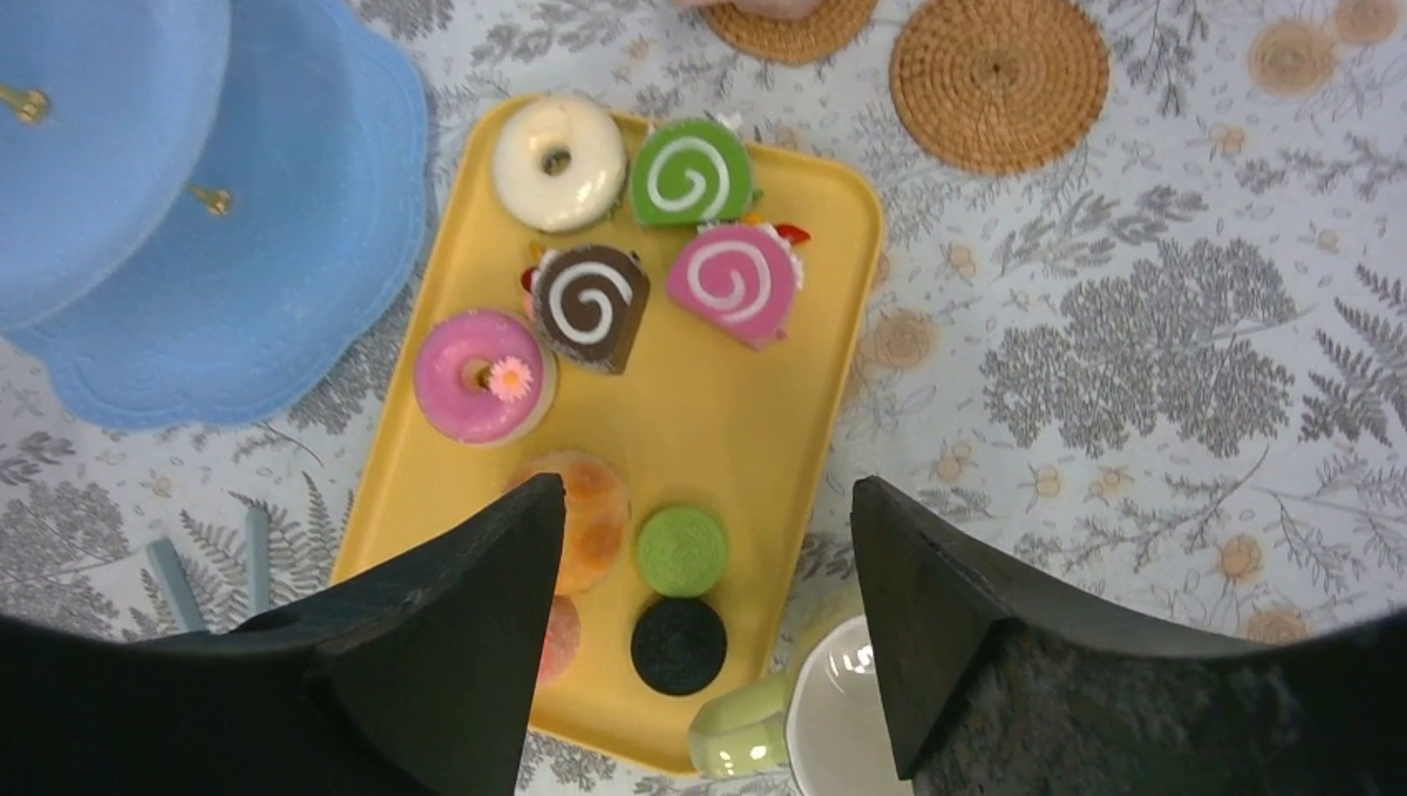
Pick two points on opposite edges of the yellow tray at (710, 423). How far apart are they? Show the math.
Physical size: about 22.2 cm
Opposite edges: (398, 361), (816, 487)
Size in the image = sqrt((816 - 398)^2 + (487 - 361)^2) = 437 px
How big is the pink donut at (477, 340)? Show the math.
Physical size: about 6.7 cm
Opposite edges: (413, 378), (556, 378)
Size in the image = 556 - 413 = 143 px
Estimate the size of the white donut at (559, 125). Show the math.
Physical size: about 6.6 cm
Opposite edges: (559, 97), (559, 231)
Size in the image = 231 - 97 = 134 px
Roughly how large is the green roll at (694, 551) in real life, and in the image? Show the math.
Physical size: about 4.4 cm
Opposite edges: (636, 551), (727, 551)
Size in the image = 727 - 636 = 91 px
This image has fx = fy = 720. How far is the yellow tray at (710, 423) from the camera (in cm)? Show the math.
Depth = focal length * physical size / size in the image = 720 * 22.2 / 437 = 36.6 cm
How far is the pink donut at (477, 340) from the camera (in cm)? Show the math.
Depth = focal length * physical size / size in the image = 720 * 6.7 / 143 = 33.7 cm
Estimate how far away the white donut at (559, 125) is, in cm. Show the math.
Depth = focal length * physical size / size in the image = 720 * 6.6 / 134 = 35.5 cm
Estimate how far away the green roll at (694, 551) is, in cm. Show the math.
Depth = focal length * physical size / size in the image = 720 * 4.4 / 91 = 34.8 cm
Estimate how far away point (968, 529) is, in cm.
34.7
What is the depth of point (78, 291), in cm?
26.8
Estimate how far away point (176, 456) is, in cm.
38.7
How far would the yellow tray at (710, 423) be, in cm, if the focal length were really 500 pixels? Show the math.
Depth = focal length * physical size / size in the image = 500 * 22.2 / 437 = 25.4 cm
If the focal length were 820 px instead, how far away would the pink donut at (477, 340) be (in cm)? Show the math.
Depth = focal length * physical size / size in the image = 820 * 6.7 / 143 = 38.4 cm
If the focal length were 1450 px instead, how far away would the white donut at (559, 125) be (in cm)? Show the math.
Depth = focal length * physical size / size in the image = 1450 * 6.6 / 134 = 71.4 cm
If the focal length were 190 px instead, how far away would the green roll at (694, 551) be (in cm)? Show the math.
Depth = focal length * physical size / size in the image = 190 * 4.4 / 91 = 9.2 cm
